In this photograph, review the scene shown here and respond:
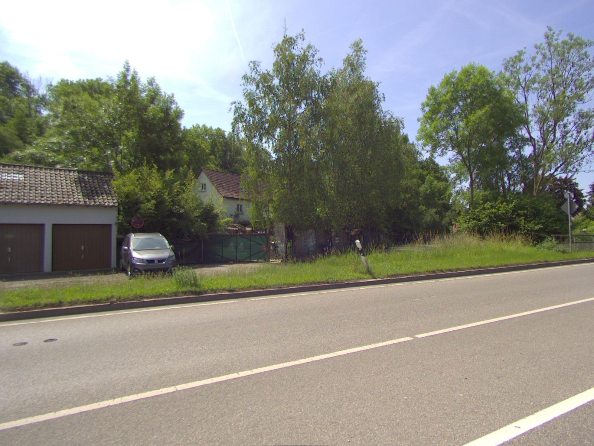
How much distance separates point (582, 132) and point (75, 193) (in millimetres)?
37127

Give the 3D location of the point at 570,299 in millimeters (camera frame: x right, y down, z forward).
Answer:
(5686, 1527, 7538)

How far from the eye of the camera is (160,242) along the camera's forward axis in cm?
1663

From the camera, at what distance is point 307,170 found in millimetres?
18857

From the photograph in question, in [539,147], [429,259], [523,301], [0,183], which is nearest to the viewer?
[523,301]

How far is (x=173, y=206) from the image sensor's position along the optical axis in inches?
761

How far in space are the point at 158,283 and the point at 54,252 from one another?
12226 millimetres

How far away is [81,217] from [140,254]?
530cm

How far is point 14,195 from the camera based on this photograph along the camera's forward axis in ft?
51.7

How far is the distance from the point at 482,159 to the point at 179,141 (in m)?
20.9

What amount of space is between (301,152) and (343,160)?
9.42 ft

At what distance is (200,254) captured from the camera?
66.9ft

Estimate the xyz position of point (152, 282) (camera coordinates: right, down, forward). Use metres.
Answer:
(-3.10, 1.23, 7.89)

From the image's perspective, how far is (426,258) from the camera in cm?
1320

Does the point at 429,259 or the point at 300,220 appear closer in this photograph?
the point at 429,259

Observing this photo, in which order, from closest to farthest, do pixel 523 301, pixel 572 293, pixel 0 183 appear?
1. pixel 523 301
2. pixel 572 293
3. pixel 0 183

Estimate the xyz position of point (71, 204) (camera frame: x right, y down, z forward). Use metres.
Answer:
(-10.47, -0.82, 17.07)

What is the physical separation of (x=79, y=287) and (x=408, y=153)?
24.2 metres

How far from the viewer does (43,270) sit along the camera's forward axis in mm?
16412

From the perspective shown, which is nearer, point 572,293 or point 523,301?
point 523,301

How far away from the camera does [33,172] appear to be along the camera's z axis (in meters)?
18.1

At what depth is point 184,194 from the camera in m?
19.8
